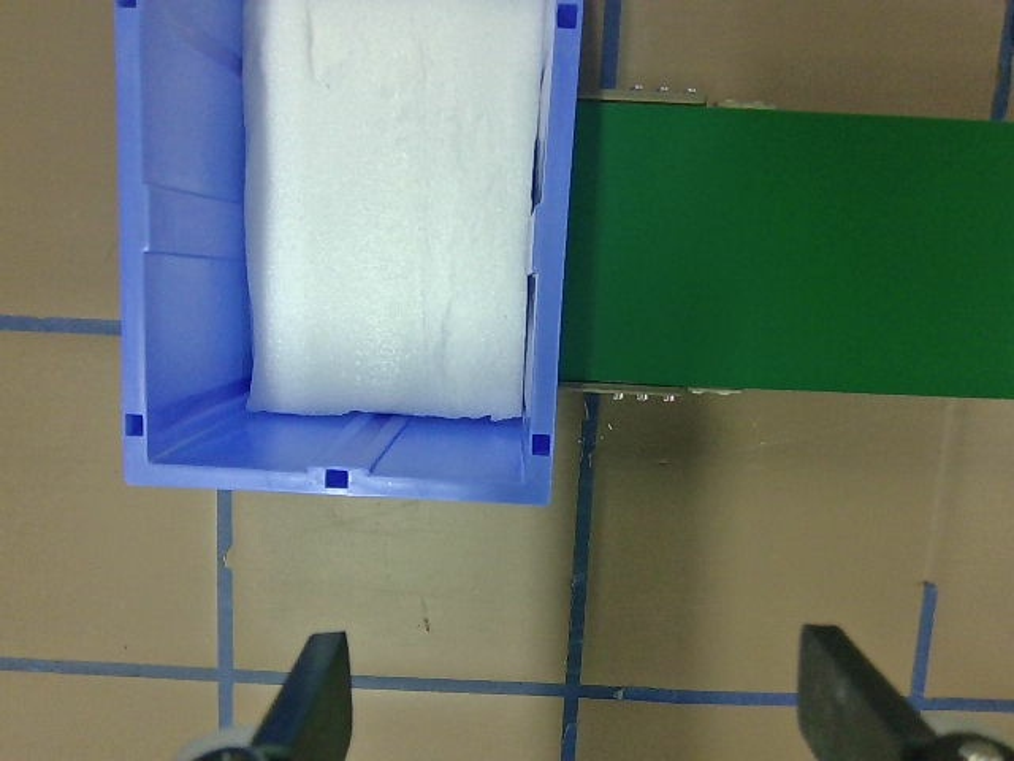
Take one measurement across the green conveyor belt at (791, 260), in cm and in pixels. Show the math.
True span ≈ 14.6 cm
Edges: (786, 389), (797, 113)
Apparent span = √((797 − 786)² + (389 − 113)²) = 276 px
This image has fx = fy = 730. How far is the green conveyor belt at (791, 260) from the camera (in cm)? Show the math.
Distance from the camera = focal length × true span ÷ apparent span = 730 × 14.6 ÷ 276 = 38.6 cm
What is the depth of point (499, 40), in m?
0.42
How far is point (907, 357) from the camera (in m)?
0.40
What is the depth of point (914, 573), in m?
0.50
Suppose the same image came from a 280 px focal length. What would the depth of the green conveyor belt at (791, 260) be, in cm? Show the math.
Distance from the camera = focal length × true span ÷ apparent span = 280 × 14.6 ÷ 276 = 14.8 cm
